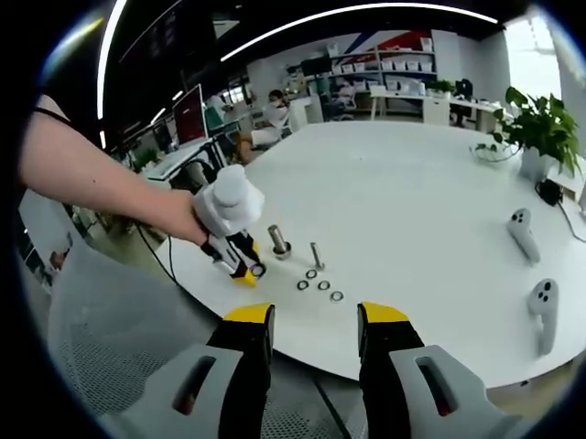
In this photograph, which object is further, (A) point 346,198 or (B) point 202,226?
(A) point 346,198

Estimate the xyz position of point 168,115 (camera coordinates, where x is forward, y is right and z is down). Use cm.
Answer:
(364.7, -372.8, -282.3)

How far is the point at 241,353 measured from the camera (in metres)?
0.058

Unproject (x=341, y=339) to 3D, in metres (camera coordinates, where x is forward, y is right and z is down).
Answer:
(0.219, 0.046, 0.158)

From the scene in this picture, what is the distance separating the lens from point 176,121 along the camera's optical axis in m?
0.758

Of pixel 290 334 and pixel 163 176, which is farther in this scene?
pixel 163 176

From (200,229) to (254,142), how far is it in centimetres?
248.4

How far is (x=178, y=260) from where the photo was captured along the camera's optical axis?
422 mm

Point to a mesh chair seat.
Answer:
[119, 338]

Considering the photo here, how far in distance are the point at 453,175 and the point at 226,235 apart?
1.929 ft

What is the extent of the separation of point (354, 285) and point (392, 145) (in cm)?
59.6

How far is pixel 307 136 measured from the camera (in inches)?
37.72

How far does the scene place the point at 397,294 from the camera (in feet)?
0.812

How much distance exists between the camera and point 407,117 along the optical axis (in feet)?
11.518

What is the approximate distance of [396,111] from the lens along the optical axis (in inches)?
152.22

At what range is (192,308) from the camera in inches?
11.89

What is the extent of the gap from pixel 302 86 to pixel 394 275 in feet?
15.734

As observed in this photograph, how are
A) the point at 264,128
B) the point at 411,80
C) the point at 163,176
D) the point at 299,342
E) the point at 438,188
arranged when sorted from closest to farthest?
the point at 299,342 < the point at 438,188 < the point at 163,176 < the point at 264,128 < the point at 411,80
